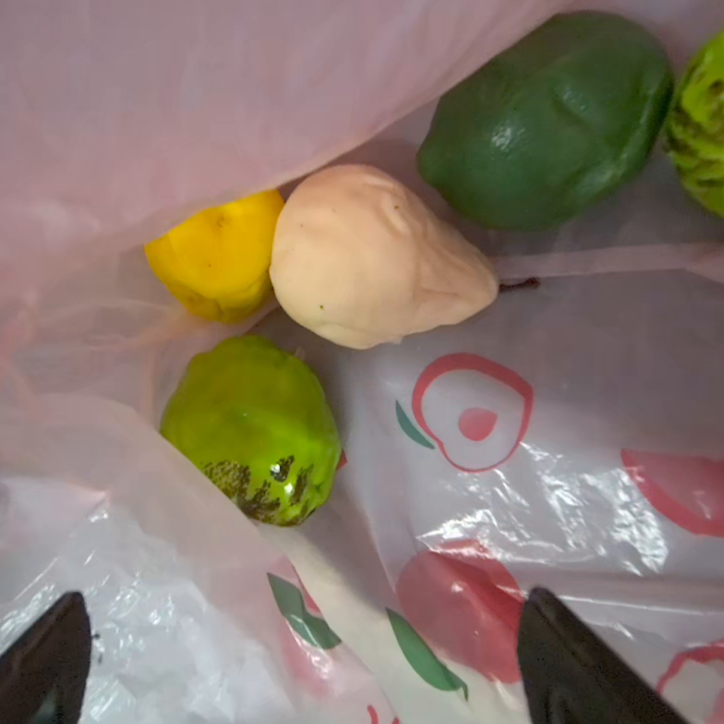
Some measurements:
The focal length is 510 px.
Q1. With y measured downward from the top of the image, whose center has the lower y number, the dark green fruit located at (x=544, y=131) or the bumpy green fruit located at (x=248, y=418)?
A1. the dark green fruit

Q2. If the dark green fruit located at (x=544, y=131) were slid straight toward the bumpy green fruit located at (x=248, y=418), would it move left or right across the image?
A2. left

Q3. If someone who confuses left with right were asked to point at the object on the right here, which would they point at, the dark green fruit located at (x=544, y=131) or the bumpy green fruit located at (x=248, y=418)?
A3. the bumpy green fruit

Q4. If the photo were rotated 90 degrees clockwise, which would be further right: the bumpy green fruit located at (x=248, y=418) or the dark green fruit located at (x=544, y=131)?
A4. the dark green fruit

